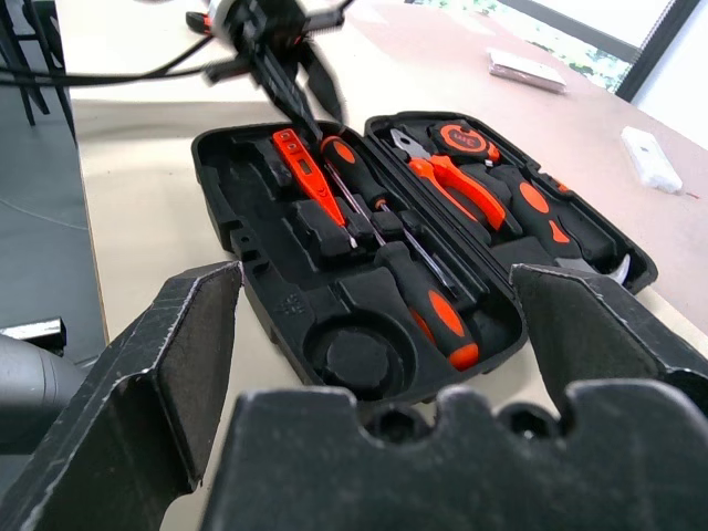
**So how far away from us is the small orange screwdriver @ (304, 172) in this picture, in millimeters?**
I'd say 322 mm.

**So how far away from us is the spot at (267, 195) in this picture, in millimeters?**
I'd say 321 mm.

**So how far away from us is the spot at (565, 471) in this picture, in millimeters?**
I'd say 42 mm.

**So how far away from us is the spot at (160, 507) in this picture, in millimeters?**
I'd say 63 mm.

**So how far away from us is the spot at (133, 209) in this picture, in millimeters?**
I'd say 299 mm.

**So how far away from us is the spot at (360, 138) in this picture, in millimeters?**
I'd say 365 mm.

